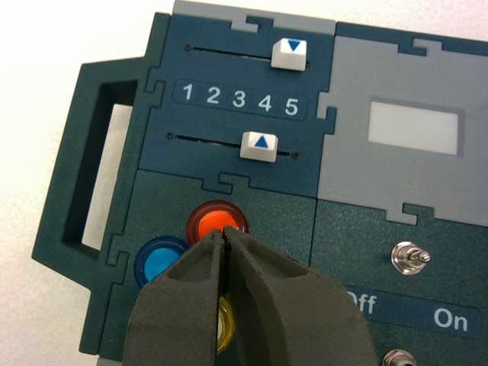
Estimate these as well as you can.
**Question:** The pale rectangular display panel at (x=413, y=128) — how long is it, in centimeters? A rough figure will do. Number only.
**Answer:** 5

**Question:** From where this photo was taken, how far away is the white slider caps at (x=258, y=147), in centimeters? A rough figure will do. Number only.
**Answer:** 17

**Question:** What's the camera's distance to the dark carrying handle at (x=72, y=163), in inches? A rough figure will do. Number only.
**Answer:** 7

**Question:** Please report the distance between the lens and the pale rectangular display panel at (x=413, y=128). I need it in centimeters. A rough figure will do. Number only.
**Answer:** 19

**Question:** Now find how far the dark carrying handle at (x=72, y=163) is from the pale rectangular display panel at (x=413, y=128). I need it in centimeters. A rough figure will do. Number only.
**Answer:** 19

